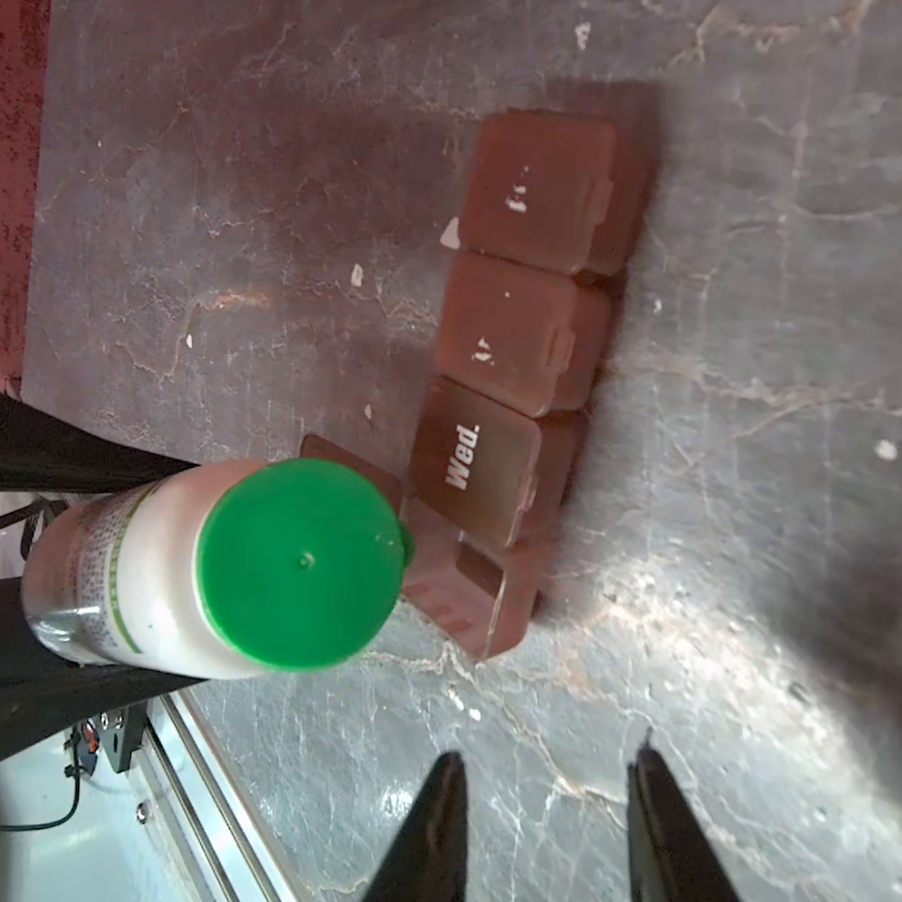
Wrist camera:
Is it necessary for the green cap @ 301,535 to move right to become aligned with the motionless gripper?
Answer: Yes.
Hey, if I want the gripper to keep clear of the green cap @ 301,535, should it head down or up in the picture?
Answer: Down.
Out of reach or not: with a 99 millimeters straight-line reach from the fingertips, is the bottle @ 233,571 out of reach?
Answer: No.
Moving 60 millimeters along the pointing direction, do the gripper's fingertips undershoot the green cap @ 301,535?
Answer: No.
